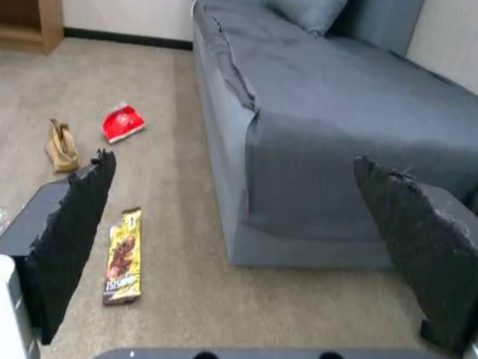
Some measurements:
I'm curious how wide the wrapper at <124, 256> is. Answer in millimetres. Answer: 79 millimetres.
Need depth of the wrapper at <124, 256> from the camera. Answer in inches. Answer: 25.9 inches.
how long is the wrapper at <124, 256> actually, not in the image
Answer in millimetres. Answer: 200 millimetres.
